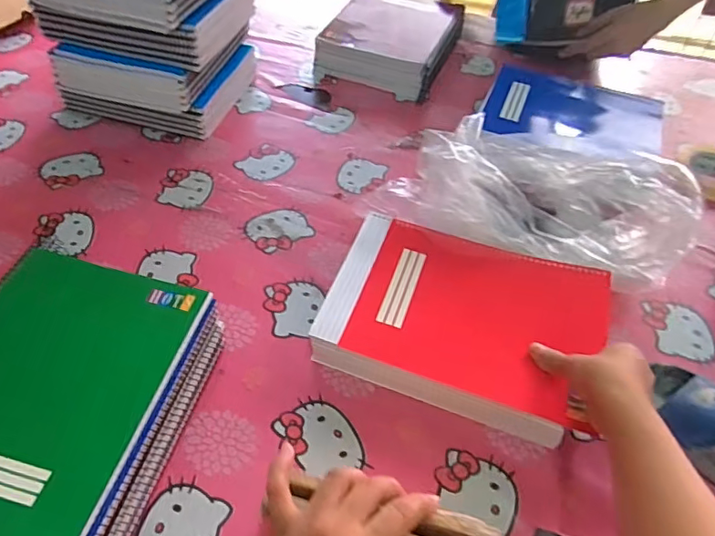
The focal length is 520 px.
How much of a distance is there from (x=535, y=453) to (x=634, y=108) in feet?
2.007

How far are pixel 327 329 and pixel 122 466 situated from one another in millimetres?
227

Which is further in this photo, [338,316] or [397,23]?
[397,23]

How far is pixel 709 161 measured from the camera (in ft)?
2.779

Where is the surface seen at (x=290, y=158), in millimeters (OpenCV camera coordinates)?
(-102, -165, 782)

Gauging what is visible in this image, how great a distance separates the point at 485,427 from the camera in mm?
533

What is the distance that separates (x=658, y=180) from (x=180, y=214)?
609 millimetres

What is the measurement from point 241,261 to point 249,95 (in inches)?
14.96

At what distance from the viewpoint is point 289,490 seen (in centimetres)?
34.9

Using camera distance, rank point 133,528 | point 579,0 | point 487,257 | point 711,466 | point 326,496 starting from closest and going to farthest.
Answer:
1. point 326,496
2. point 133,528
3. point 711,466
4. point 487,257
5. point 579,0

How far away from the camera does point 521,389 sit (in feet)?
1.707

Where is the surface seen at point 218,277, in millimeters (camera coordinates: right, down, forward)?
(-168, 11, 620)

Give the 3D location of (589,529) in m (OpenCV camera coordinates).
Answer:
(0.203, 0.231, 0.481)

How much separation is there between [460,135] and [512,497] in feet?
1.399

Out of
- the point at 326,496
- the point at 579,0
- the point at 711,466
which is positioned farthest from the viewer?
the point at 579,0

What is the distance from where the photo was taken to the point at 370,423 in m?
0.517

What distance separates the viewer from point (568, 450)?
531mm

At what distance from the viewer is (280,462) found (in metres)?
0.361

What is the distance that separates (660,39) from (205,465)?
1840mm

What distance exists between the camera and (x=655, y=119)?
0.834m

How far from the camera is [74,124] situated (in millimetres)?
791

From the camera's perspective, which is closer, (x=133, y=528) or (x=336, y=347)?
(x=133, y=528)

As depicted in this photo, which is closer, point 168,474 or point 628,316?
point 168,474
